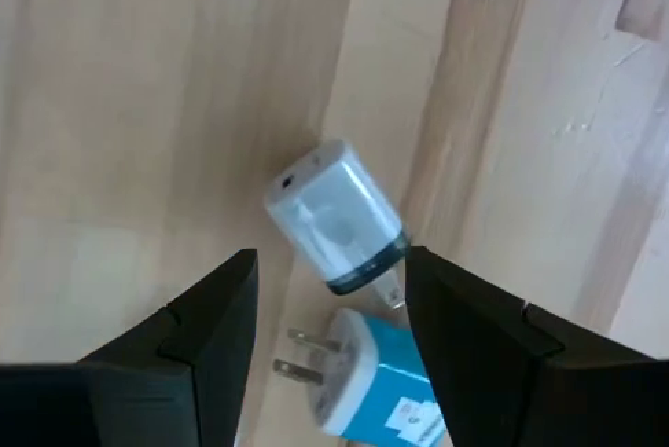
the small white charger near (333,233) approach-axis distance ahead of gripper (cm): 1.6
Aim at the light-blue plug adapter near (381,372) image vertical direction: down
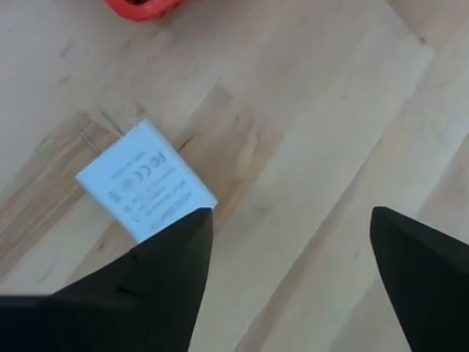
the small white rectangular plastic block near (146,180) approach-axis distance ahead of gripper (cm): 3.6
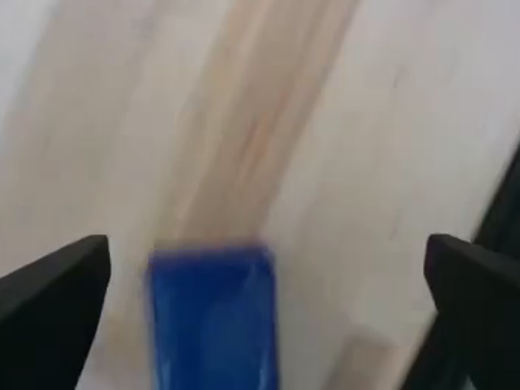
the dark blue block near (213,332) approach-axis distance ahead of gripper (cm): 0.9
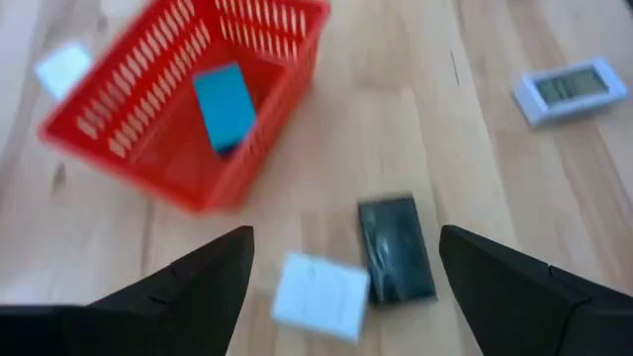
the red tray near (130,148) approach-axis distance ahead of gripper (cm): 11.7
